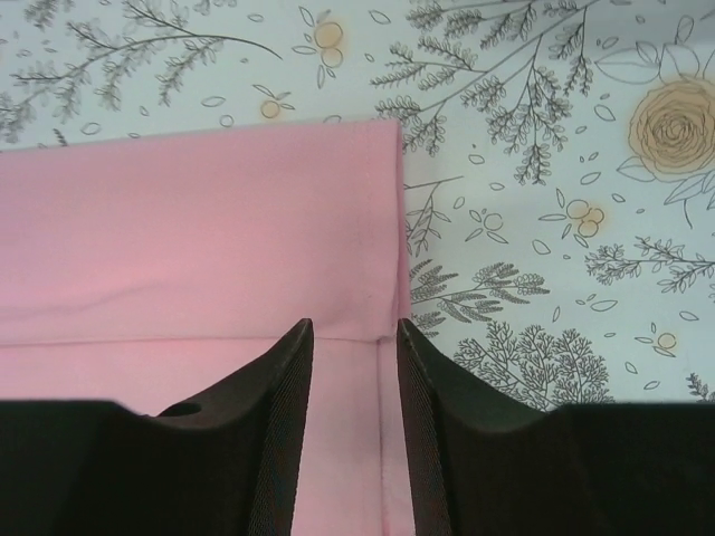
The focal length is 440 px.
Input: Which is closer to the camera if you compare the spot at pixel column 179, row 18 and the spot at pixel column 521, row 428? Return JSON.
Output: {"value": "spot at pixel column 521, row 428"}
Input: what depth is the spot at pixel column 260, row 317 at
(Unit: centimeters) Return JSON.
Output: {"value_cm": 22.0}
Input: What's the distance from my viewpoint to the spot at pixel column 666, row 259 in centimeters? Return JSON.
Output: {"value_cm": 19.1}
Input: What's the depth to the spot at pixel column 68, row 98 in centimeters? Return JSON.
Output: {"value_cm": 21.9}
